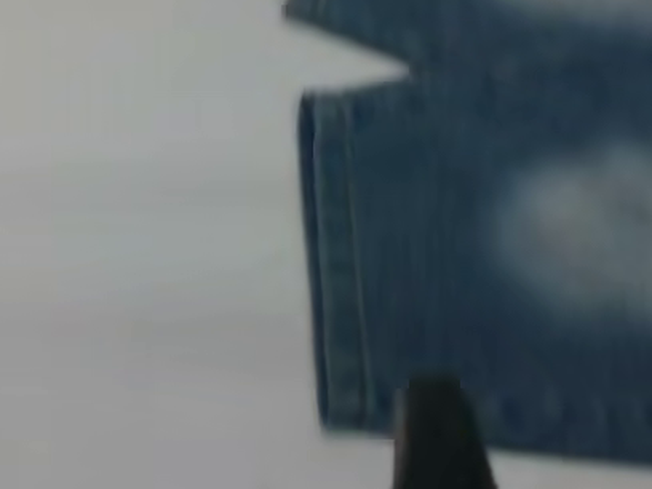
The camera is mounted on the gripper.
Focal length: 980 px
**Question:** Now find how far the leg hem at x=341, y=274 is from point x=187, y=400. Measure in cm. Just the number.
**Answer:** 8.6

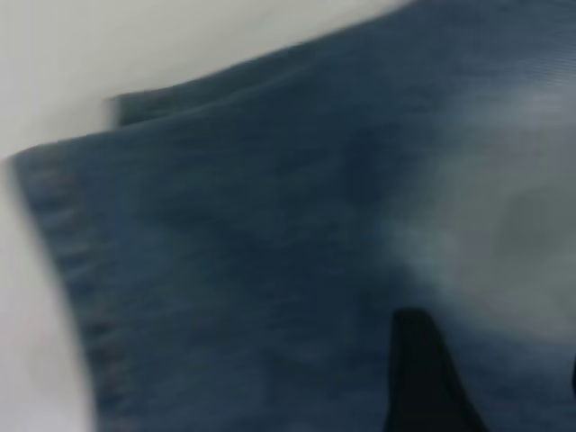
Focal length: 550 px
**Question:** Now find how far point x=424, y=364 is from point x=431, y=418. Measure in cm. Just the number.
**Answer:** 1.9

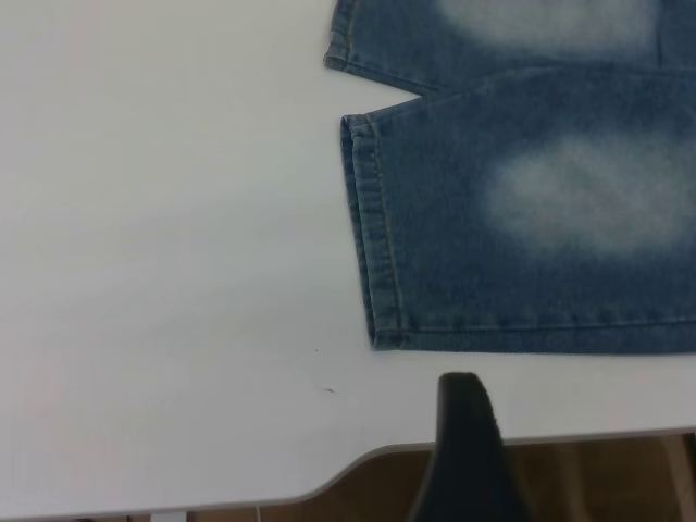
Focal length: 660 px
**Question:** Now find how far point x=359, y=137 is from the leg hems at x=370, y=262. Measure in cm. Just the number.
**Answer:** 8.6

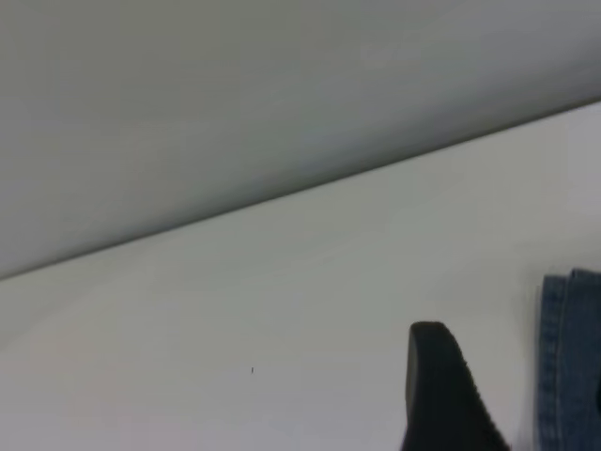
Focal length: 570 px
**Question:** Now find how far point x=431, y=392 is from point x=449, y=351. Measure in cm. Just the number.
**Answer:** 1.8

